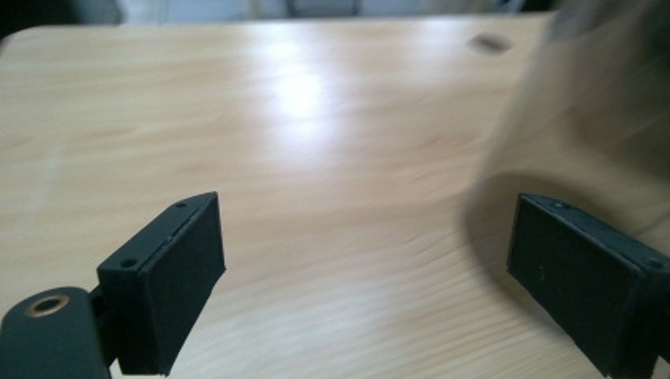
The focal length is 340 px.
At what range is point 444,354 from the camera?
0.193 m

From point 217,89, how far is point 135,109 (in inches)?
2.99

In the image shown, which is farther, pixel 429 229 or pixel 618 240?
pixel 429 229

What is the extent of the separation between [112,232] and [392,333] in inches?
7.25

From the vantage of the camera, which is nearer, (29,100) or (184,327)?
(184,327)

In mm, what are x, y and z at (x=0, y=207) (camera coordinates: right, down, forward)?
(-215, 12, 220)

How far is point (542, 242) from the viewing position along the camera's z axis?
0.256 feet

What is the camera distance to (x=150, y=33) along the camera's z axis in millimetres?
396

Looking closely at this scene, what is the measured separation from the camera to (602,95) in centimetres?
14.5

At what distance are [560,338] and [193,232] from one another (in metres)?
0.229

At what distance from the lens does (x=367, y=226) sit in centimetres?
24.7

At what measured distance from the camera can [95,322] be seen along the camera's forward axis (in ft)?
0.177

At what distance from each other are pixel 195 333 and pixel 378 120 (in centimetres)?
24.1

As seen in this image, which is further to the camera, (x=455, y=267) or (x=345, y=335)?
(x=455, y=267)

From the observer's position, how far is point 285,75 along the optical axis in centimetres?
37.1

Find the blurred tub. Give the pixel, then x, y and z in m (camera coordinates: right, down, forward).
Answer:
[583, 119], at (0.112, -0.032, 0.153)

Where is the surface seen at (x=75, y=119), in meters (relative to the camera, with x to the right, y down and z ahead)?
(-0.217, -0.059, 0.284)

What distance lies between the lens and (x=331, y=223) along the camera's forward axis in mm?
245
